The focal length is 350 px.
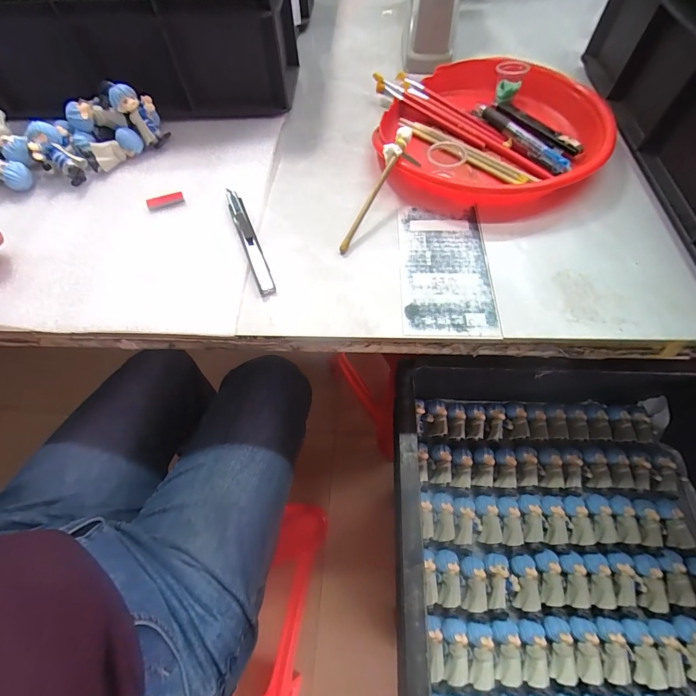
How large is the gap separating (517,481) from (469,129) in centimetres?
44.2

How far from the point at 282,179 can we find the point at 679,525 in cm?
63.3

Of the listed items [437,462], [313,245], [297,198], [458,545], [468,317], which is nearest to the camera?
[468,317]

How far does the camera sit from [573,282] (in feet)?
1.00

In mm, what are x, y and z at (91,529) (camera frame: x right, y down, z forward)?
(-260, 184, 350)

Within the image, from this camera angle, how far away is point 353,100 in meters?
0.47

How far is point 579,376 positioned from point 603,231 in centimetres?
18.3

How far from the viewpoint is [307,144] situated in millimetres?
421

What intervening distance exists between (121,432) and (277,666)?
0.53 meters

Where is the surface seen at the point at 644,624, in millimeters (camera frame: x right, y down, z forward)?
(328, 306, 382)

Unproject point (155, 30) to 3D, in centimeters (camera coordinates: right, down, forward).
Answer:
(-19.6, -32.2, 35.1)

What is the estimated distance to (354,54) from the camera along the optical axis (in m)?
0.56

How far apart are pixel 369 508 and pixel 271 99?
0.90m

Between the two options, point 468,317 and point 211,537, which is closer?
point 468,317

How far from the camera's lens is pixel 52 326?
0.29 m

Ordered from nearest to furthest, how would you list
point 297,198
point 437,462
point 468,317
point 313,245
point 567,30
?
point 468,317
point 313,245
point 297,198
point 437,462
point 567,30

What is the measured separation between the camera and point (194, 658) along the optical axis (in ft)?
1.06

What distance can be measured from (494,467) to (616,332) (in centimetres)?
26.1

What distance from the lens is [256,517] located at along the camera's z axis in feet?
1.28

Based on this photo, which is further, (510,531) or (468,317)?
(510,531)

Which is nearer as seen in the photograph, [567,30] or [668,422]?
[668,422]

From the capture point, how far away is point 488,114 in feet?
1.32

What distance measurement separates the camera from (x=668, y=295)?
0.963 ft
